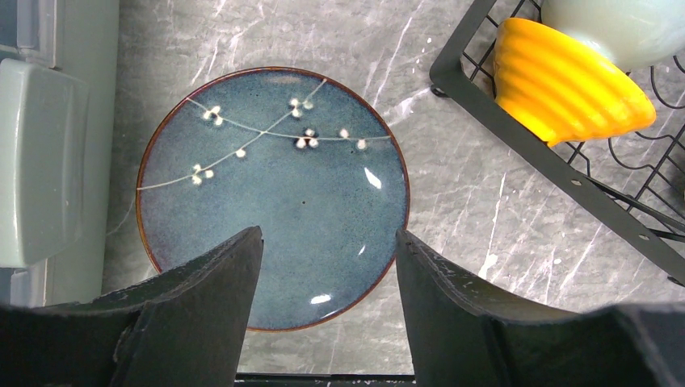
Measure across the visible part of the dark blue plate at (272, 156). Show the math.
True size: about 21.1 cm
Edges: (162, 122), (389, 265)
Apparent size = sqrt((389 - 162)^2 + (265 - 122)^2) = 268 px
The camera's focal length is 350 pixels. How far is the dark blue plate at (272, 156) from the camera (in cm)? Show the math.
Depth = focal length * true size / apparent size = 350 * 21.1 / 268 = 27.6 cm
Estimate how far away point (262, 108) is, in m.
0.272
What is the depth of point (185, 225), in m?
0.276
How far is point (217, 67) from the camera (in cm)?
27.5
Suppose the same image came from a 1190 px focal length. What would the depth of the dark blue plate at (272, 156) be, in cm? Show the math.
Depth = focal length * true size / apparent size = 1190 * 21.1 / 268 = 93.7 cm
